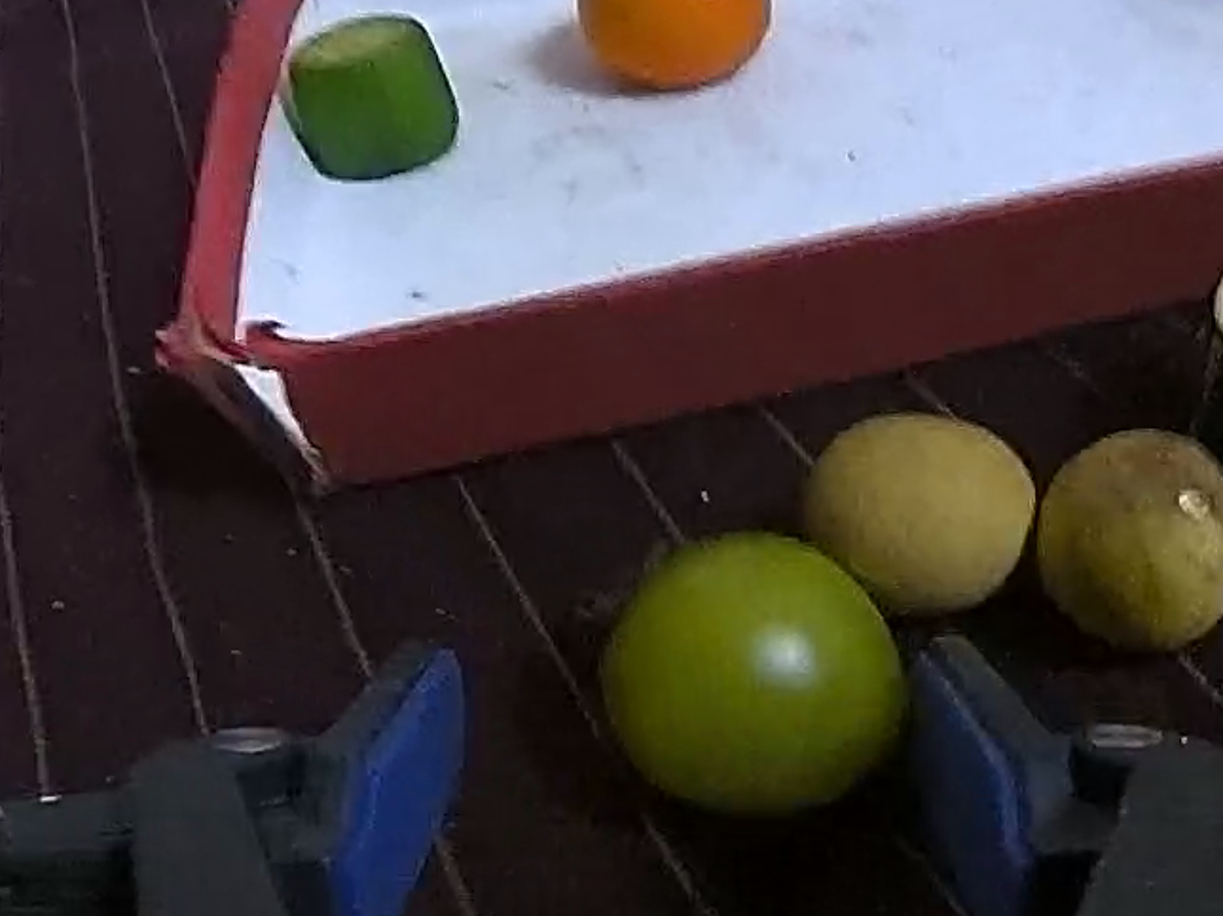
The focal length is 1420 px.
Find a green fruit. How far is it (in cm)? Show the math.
Location: (751, 674)
Edges: (605, 713), (895, 641)
Span in the image = √((895 − 605)² + (713 − 641)²) = 299 px
Actual span ≈ 3.2 cm
Distance from the camera = focal length × actual span ÷ span in the image = 1420 × 3.2 ÷ 299 = 15.2 cm
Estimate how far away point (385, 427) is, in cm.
20.7
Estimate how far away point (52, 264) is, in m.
0.29
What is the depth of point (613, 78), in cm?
32.5
